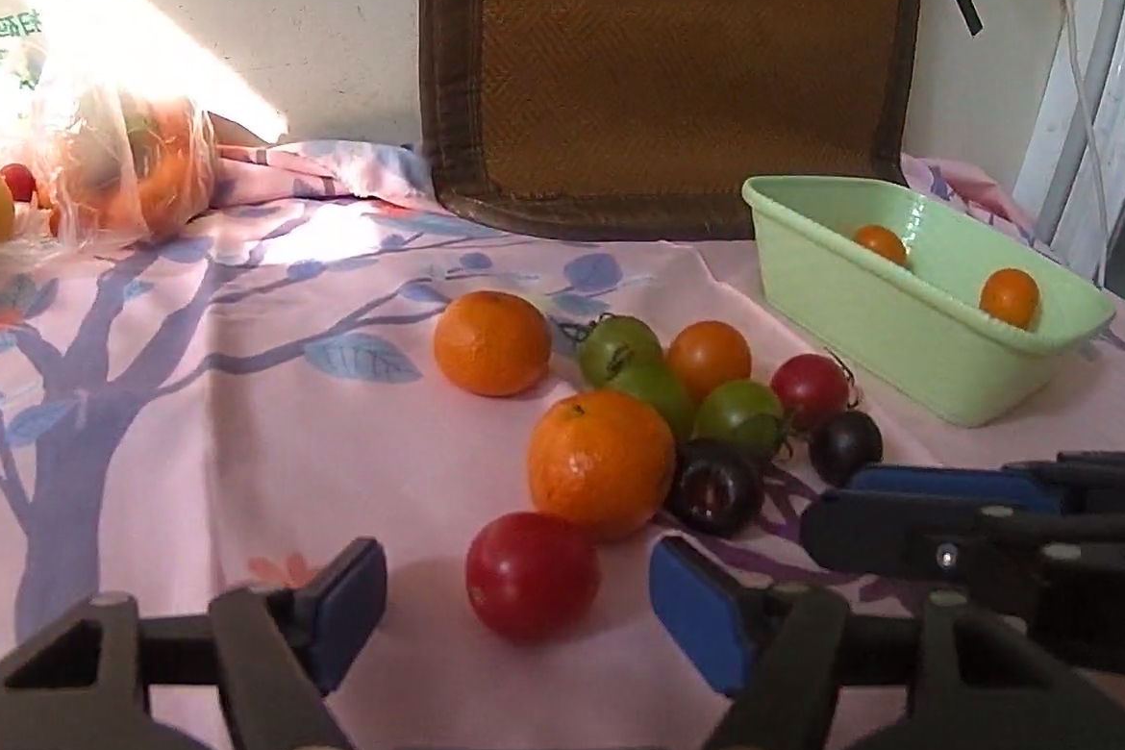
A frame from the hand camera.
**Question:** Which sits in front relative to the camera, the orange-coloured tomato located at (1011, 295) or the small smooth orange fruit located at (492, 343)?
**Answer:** the small smooth orange fruit

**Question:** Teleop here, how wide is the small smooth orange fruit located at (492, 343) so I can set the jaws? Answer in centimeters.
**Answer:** 3.8 cm

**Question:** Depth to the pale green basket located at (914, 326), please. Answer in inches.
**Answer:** 9.8 in

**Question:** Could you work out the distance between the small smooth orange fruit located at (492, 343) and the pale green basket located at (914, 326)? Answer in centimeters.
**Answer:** 16.4 cm

